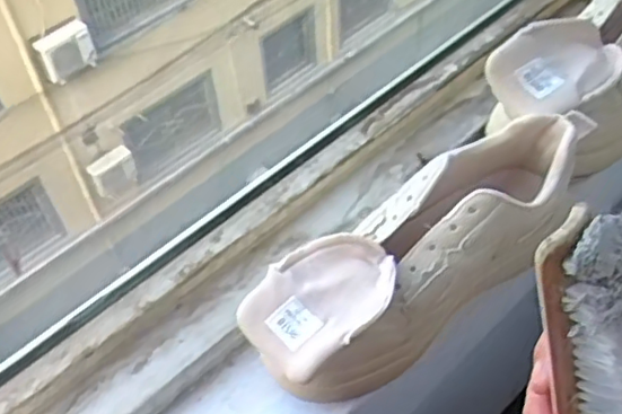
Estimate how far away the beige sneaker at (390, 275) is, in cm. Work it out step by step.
Edges: (254, 349), (589, 125)
Real span parallel to the image plane ~ 26.6 cm
Span in the image = sqrt((589 - 254)**2 + (349 - 125)**2) = 403 px
Focal length ~ 720 px
Distance = focal length * real span / span in the image = 720 * 26.6 / 403 = 47.5 cm
